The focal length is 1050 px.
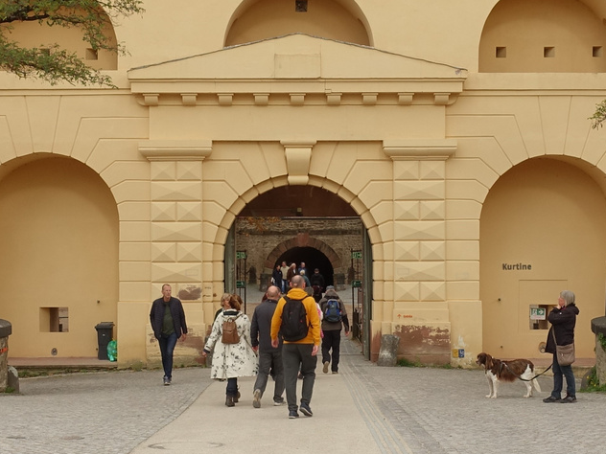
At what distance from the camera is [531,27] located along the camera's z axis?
2300cm

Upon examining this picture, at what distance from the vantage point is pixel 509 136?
2149cm

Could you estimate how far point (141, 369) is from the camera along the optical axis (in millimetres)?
20781

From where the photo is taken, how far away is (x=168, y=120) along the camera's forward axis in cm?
2127

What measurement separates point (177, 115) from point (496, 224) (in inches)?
288

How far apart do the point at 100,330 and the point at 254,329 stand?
9012 mm

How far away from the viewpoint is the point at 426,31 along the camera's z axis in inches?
862

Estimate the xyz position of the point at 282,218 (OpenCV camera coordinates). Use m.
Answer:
(-0.80, -0.34, 41.29)

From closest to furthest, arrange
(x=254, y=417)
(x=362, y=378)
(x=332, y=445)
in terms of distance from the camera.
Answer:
(x=332, y=445)
(x=254, y=417)
(x=362, y=378)

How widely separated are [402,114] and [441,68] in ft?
3.98

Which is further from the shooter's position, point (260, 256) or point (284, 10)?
point (260, 256)

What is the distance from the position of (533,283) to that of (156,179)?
8503 mm

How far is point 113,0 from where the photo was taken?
19536 millimetres

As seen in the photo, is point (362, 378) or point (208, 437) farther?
point (362, 378)

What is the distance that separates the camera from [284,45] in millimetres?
20909

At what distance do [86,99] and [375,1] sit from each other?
6.34 meters

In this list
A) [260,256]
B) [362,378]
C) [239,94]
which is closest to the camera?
[362,378]

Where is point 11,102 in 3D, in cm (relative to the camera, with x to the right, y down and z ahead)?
(-600, -257, 2171)

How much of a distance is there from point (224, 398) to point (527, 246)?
10458 mm

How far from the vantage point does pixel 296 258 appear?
164 feet

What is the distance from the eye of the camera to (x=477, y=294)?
21216 mm

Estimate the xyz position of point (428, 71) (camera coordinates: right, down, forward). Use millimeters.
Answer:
(2519, -3134, 20924)

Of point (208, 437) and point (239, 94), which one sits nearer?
point (208, 437)
